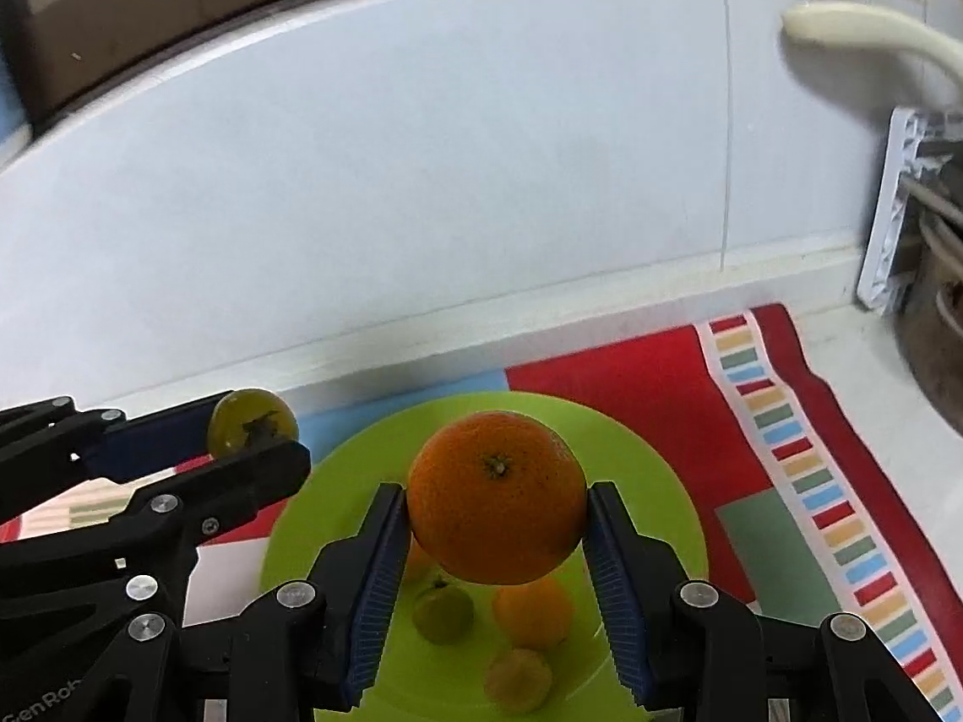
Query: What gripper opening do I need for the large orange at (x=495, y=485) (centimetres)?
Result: 4 cm.
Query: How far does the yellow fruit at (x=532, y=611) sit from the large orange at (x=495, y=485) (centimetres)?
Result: 12 cm.
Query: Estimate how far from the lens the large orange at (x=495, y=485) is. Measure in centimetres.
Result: 11 cm.
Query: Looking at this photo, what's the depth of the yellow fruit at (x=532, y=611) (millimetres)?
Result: 194 mm.
